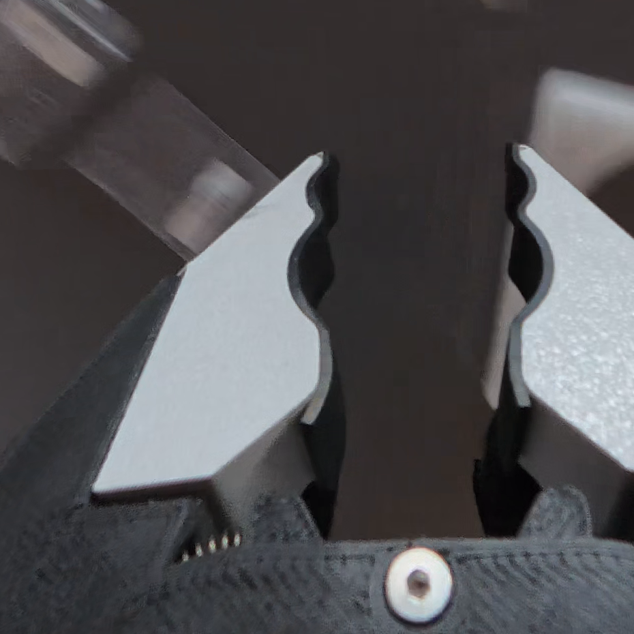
Operator: Could you estimate how far pixel <491, 88> is from the camera in centimeters? A rough figure will do.
Robot: ~18 cm.
Operator: Given 30 cm, is the dark table at <411, 9> nearer the camera than that? (yes/no)
Robot: Yes.
Operator: Give me the range from the camera to pixel <112, 388>. (in centimeters) A rough figure will do.
Robot: ~8 cm.
